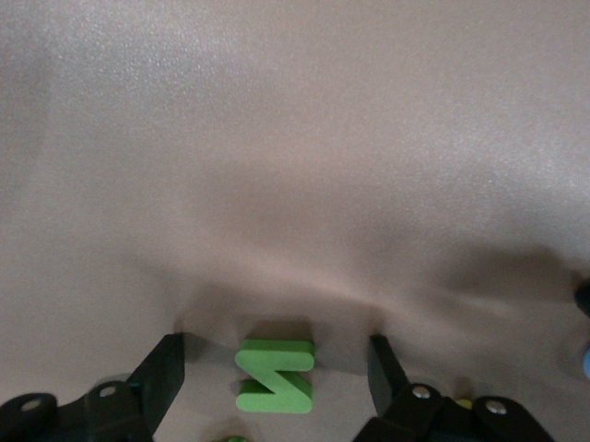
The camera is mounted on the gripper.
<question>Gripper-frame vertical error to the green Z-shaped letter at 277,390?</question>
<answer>Down by 0.004 m</answer>
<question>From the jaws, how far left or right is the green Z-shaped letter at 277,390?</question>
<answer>Right by 0.002 m</answer>
